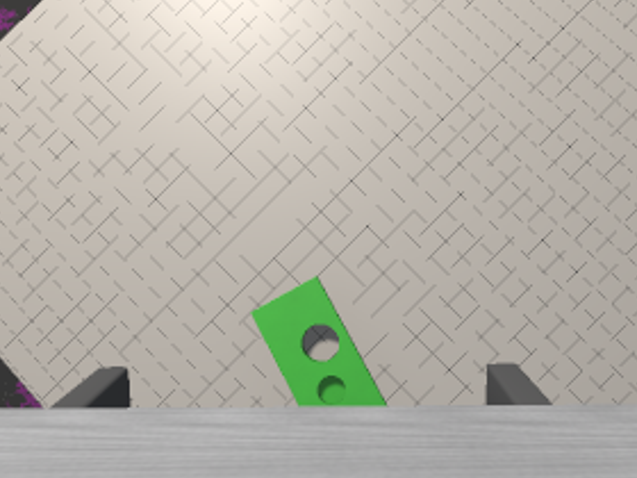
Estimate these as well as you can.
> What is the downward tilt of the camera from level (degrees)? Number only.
81
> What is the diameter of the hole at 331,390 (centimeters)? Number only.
2.5
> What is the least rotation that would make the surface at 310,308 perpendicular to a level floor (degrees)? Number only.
90
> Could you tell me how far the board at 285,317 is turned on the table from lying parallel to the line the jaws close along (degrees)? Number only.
62
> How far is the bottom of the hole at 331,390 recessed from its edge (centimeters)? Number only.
0.9
